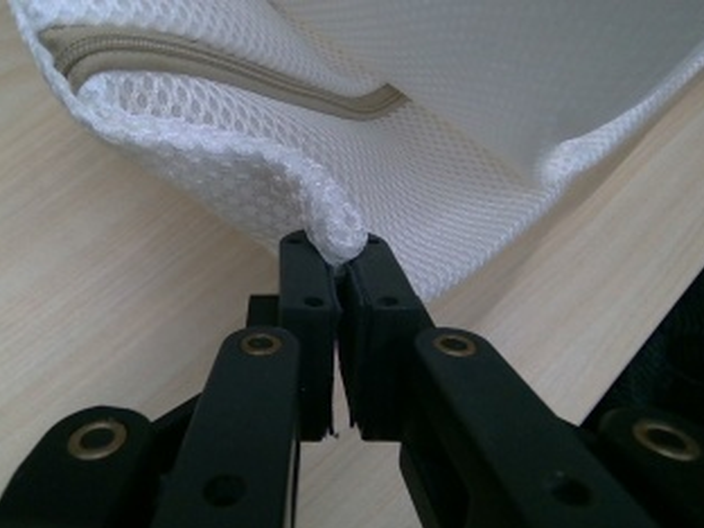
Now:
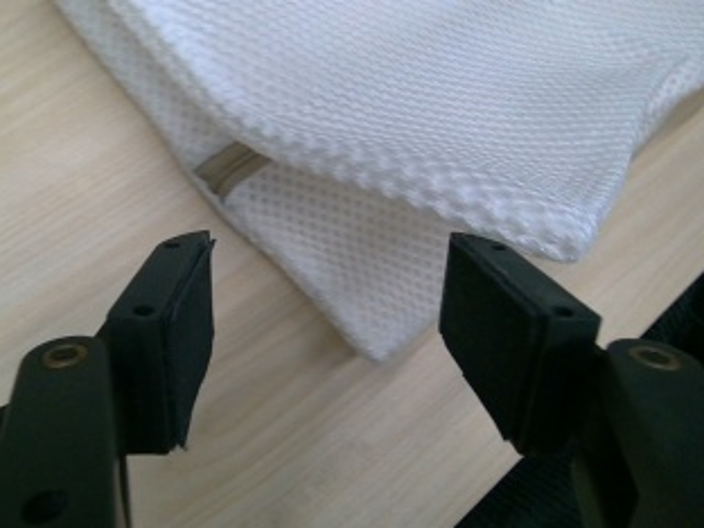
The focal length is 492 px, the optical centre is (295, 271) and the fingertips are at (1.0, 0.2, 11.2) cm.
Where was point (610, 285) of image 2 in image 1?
[558, 353]
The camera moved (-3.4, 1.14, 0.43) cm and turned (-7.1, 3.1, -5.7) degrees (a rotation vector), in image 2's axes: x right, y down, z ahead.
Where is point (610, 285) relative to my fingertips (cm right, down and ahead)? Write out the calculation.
In image 1: (558, 353)
Lens distortion: small
Corrected for the turn = (558, 353) rotated by (7.1, -3.1, 5.7) degrees = (515, 313)
Parallax in x = 515 − 610 = -95 px
Pixels from centre = 515 − 295 = 220 px
Depth = (focal length × move right − pixels from centre × move ahead) ÷ parallax = (492 × (-3.4) − 220 × 0.43) ÷ (-95) = (-1672.8 − 94.6) ÷ (-95) = -1767.4 ÷ (-95) = 18.6 cm
Right of the camera ≈ 12.1 cm
Down from the camera ≈ 0.5 cm
Offset = (right, down, depth) − fingertips = (12.1, 0.5, 18.6) − (1.0, 0.2, 11.2) = (11.1, 0.3, 7.4) cm
Would the fingertips close on that exact spot? no
